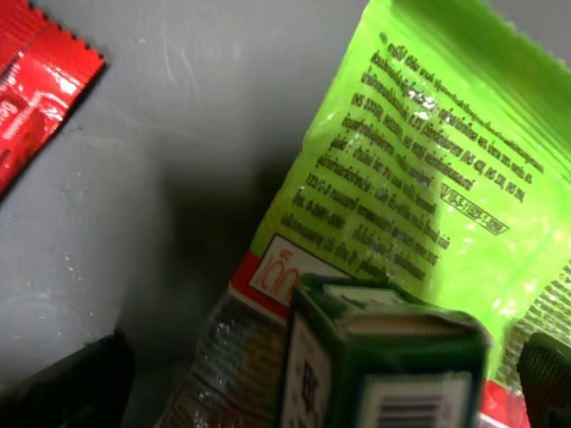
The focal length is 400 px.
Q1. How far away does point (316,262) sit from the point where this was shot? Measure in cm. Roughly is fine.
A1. Depth: 9 centimeters.

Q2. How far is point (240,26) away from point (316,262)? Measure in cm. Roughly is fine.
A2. Roughly 5 centimeters.

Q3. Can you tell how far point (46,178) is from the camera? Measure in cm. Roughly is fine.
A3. Roughly 9 centimeters from the viewpoint.

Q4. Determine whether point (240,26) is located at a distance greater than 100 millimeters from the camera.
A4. No.

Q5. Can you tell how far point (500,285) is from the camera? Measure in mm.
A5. Roughly 98 millimeters.

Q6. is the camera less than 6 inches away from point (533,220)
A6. Yes.

